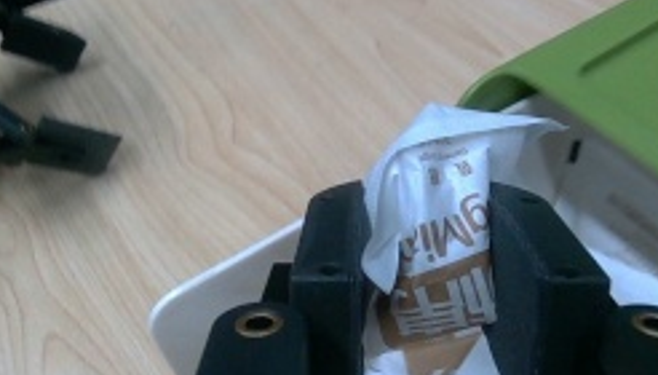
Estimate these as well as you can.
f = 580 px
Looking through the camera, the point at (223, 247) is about 0.269 m away.
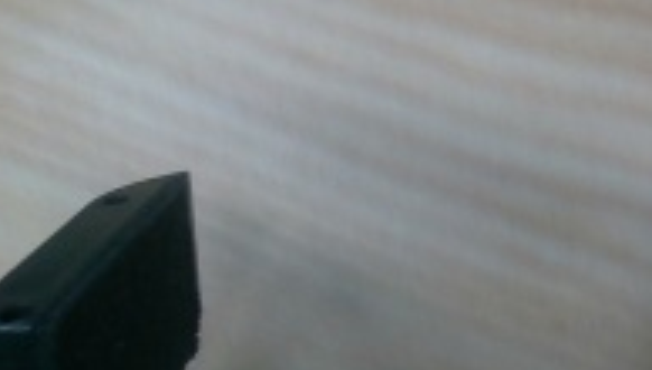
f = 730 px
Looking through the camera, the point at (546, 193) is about 0.119 m away.
